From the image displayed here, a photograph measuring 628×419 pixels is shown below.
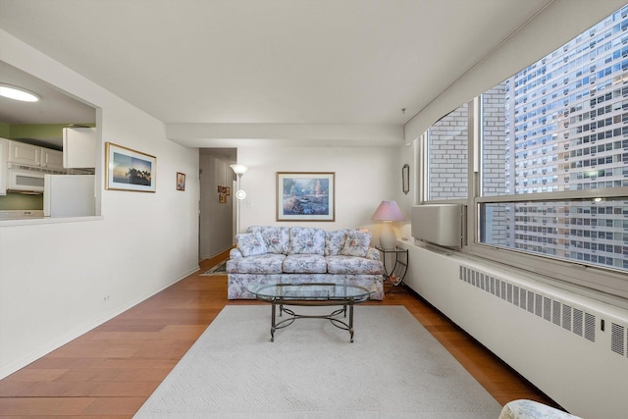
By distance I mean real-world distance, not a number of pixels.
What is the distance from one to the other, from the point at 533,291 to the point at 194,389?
2.31 m

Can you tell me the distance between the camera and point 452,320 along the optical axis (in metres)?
2.59

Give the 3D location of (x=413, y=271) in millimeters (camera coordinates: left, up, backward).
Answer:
(-1373, -853, -3562)

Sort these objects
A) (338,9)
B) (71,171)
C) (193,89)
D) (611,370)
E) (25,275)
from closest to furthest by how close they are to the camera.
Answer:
(611,370)
(338,9)
(25,275)
(193,89)
(71,171)

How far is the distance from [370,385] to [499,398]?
0.81 m

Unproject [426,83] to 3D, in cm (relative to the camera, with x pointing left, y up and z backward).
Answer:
(-118, 132, -272)

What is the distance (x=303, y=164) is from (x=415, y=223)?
2.12 metres

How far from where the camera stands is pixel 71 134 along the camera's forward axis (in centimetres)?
299

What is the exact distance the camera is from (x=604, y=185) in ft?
4.86

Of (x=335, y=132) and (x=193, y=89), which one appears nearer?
(x=193, y=89)

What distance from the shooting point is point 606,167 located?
1.48 metres

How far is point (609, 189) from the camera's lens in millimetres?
1406

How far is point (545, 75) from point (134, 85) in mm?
3729

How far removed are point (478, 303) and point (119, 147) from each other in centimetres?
408

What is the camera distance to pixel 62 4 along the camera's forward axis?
1.66 meters

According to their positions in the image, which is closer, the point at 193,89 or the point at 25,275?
the point at 25,275

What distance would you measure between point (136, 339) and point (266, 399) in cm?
154

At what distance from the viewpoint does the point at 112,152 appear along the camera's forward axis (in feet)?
9.65

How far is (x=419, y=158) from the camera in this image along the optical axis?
388cm

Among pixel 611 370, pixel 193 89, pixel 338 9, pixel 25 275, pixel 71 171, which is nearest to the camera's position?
pixel 611 370

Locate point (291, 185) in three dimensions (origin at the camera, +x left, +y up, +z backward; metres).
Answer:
(0.39, 0.41, -4.53)

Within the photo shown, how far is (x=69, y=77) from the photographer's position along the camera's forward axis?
245 cm

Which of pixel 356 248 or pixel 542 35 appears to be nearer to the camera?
pixel 542 35
